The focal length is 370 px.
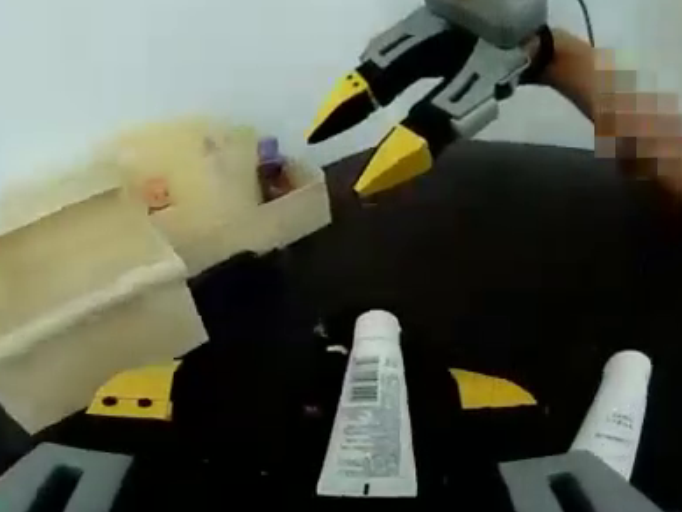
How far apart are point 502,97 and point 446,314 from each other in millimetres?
148

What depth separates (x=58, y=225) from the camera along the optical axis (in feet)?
0.772

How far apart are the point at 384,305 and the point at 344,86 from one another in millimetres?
158

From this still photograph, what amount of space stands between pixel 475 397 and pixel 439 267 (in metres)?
0.222

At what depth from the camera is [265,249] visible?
0.378 metres

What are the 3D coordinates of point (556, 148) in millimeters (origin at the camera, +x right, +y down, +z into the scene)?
(368, -168, 533)

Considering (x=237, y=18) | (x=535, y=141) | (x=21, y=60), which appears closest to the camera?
(x=21, y=60)

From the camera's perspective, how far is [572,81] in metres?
0.212

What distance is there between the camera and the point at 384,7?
629 millimetres

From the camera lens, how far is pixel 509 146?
0.579 m

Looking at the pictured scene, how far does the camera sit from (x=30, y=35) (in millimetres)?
284

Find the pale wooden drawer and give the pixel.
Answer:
[85,291]

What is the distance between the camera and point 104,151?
0.347m

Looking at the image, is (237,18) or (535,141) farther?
(535,141)

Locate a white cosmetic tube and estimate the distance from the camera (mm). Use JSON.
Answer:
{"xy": [367, 405], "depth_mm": 178}

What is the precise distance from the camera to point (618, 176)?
38.3 centimetres

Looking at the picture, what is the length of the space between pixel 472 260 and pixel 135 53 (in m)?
0.486

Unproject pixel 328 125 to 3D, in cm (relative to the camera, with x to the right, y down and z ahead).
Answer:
(-0.8, -8.4, 23.0)

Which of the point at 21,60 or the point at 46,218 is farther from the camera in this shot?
the point at 21,60
